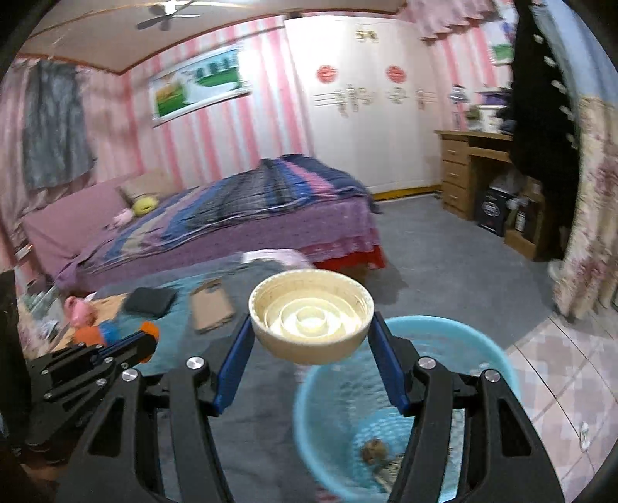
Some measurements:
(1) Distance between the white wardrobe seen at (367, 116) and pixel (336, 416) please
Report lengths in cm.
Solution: 239.1
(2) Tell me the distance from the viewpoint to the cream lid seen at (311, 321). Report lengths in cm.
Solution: 11.0
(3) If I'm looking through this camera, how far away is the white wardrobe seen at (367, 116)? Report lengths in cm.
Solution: 200.4
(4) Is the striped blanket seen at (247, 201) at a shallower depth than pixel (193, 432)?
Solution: No
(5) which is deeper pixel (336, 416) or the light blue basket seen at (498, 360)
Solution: pixel (336, 416)
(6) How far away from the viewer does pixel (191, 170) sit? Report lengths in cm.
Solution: 255.7
